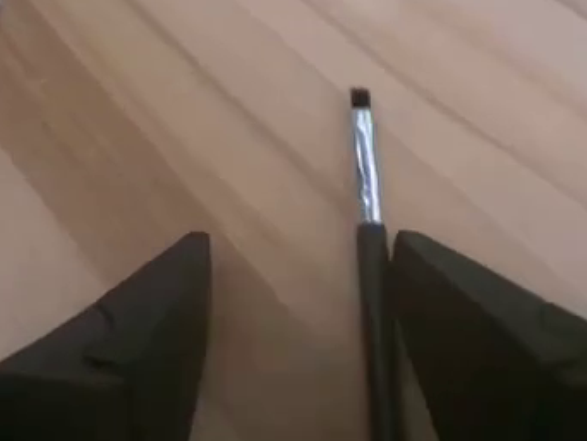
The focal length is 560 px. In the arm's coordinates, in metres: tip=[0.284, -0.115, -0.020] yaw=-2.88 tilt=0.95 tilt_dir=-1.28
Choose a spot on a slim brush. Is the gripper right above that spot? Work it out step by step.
Slim brush: pixel (364, 217)
Where the gripper would land: (310, 260)
Error right in the image ≈ 0.012 m
Error up in the image ≈ 0.009 m
Image right, in the arm's axes = (cos(yaw), sin(yaw)) = (cos(-2.88), sin(-2.88)) = (-0.966, -0.259)
Image up, in the arm's axes = (-sin(yaw), cos(yaw)) = (0.259, -0.966)
Move = error right · image right + error up · image up = 0.012 · (-0.966, -0.259) + 0.009 · (0.259, -0.966) = (-0.009, -0.012) m
Goal = tip + move = (0.284, -0.115) + (-0.009, -0.012) = (0.275, -0.127) m
Length of the move = √((-0.009)² + (-0.012)²) = 0.015 m
Lined up (within 0.02 m)? 0.015 < 0.02, so yes
